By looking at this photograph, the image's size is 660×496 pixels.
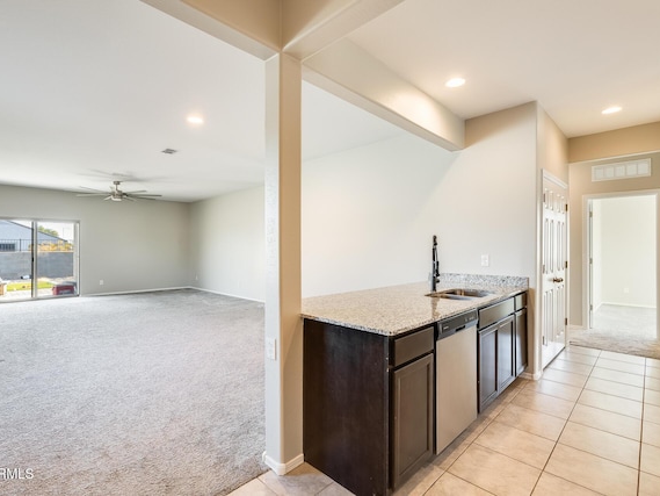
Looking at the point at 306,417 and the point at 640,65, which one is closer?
the point at 306,417

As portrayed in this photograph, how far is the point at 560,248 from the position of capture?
4145mm

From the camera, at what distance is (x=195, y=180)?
713 cm

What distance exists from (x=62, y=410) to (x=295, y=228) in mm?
2521

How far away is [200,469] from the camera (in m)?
2.00

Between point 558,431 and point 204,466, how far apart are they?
7.85ft

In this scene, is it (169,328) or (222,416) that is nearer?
(222,416)

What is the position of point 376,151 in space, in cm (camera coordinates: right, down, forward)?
(61, -128, 452)

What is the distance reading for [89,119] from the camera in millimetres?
3661

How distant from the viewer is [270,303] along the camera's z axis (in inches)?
79.9

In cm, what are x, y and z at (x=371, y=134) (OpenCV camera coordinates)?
(51, -141, 422)

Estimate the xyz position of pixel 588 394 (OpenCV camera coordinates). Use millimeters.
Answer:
(2267, 1283, 3036)

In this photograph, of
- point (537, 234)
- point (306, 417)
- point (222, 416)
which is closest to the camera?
point (306, 417)

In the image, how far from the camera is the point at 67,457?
2.10m

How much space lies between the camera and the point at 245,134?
4257 mm

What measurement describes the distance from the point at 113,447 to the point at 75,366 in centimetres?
205

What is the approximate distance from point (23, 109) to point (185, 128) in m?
1.52

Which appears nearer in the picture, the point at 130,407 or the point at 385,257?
the point at 130,407

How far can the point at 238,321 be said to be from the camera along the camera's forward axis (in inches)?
235

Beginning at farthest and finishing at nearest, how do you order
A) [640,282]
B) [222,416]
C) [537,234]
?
[640,282] → [537,234] → [222,416]

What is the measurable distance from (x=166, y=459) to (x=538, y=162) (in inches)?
155

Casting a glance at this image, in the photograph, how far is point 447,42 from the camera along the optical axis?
7.77 ft

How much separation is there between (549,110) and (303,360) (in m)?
3.58
